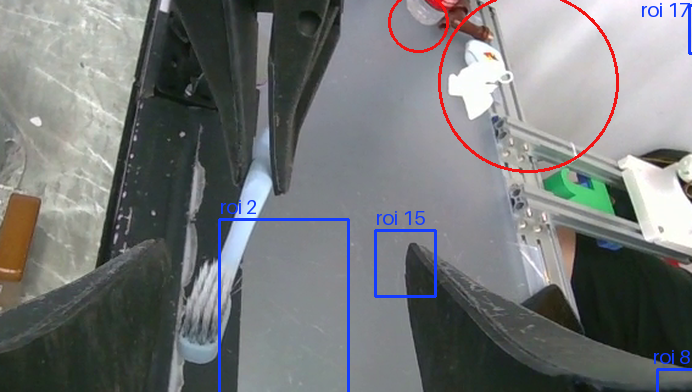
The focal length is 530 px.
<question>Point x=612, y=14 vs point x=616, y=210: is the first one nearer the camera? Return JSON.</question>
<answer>{"result": false}</answer>
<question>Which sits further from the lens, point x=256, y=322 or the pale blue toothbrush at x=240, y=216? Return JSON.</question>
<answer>{"result": "point x=256, y=322"}</answer>
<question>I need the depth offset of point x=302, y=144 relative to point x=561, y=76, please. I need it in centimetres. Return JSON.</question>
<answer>{"result_cm": -75.9}</answer>
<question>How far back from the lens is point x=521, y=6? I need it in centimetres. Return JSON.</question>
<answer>{"result_cm": 113.2}</answer>
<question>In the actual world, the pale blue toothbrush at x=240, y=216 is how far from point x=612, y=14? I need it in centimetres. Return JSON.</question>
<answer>{"result_cm": 125.2}</answer>
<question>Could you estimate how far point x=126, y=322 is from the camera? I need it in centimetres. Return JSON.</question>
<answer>{"result_cm": 11.2}</answer>
